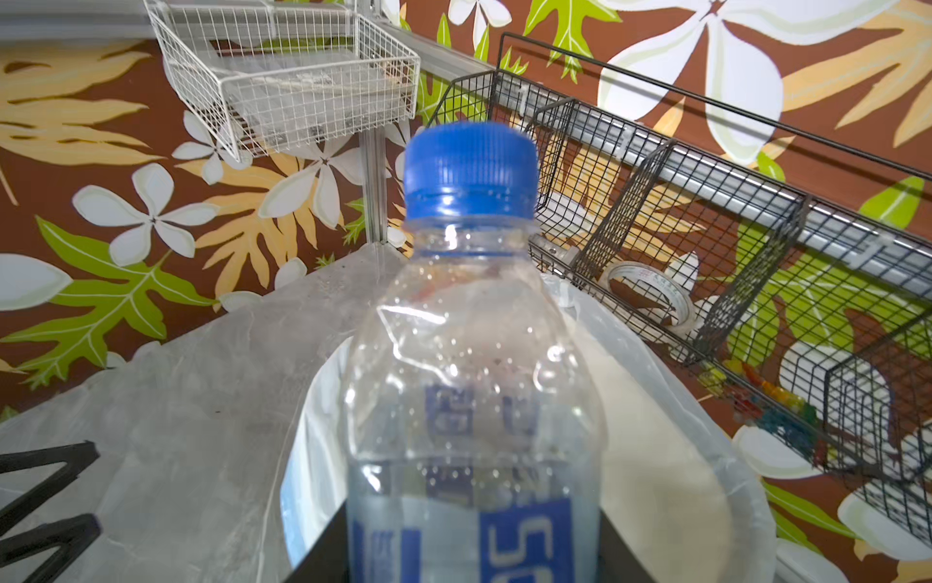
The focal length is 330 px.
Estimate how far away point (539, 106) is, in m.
0.382
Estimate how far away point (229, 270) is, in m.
0.589
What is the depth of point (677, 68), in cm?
30.9
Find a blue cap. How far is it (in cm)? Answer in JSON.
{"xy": [471, 164], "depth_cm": 7.5}
